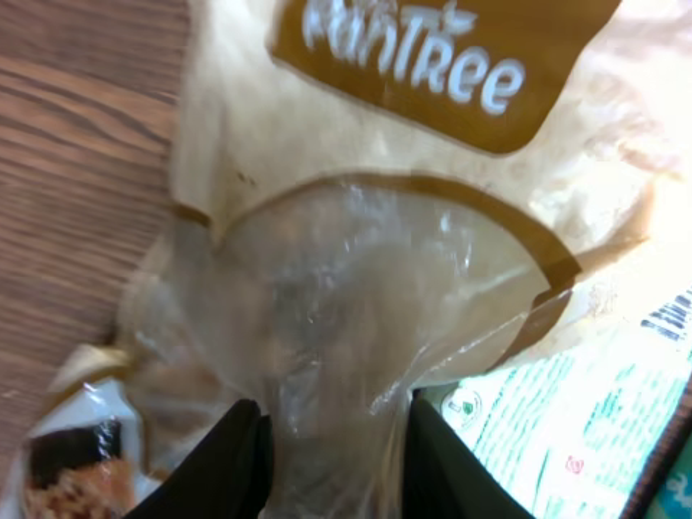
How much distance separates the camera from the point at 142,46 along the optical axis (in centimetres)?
15.0

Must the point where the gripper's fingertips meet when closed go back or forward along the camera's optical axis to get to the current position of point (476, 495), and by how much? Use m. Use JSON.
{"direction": "back", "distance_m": 0.034}

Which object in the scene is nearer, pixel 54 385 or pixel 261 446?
pixel 261 446

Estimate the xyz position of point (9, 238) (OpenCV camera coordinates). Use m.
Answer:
(-0.115, -0.007, 0.152)

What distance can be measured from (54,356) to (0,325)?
0.83 inches

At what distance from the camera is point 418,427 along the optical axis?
0.269 feet

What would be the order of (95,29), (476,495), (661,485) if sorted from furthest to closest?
(661,485), (95,29), (476,495)

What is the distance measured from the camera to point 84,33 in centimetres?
14.8

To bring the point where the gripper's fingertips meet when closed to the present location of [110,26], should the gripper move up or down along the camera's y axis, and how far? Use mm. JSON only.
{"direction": "up", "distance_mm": 111}

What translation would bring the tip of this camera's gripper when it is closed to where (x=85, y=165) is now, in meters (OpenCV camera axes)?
(-0.081, -0.066, 0.057)

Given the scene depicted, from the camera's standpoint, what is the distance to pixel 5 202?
5.94 inches

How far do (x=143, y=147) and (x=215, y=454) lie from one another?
11.8 cm

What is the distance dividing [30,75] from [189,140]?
0.057 meters

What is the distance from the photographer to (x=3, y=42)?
147mm

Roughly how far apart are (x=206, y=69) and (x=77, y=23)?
4.6 cm

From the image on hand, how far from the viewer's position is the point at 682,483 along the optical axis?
16.7 cm

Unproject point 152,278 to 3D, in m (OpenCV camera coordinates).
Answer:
(-0.065, 0.007, 0.154)

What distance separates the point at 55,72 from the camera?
14.9 cm

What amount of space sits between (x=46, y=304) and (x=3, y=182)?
0.143ft

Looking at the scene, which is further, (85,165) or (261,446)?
(85,165)

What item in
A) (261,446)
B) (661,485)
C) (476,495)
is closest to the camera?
(476,495)

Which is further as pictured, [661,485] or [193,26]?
[661,485]

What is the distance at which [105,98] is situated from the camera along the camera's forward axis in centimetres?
15.1

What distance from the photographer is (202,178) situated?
155mm

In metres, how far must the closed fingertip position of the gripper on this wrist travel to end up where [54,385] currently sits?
0.110

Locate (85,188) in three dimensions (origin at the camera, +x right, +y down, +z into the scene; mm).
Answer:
(-88, -24, 153)

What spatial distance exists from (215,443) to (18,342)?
0.125 meters
